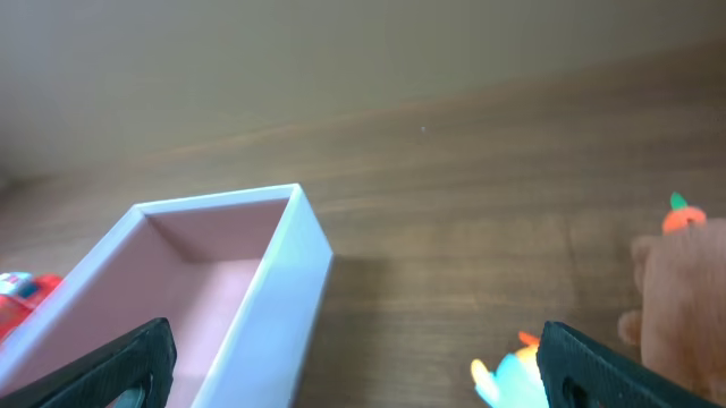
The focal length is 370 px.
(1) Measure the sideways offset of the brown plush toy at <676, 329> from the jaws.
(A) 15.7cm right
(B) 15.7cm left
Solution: A
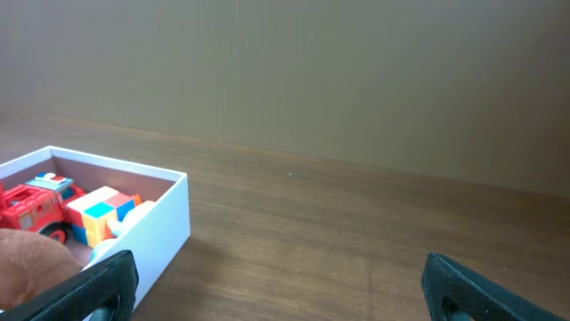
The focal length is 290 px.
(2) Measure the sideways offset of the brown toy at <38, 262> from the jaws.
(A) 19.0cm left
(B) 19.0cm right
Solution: A
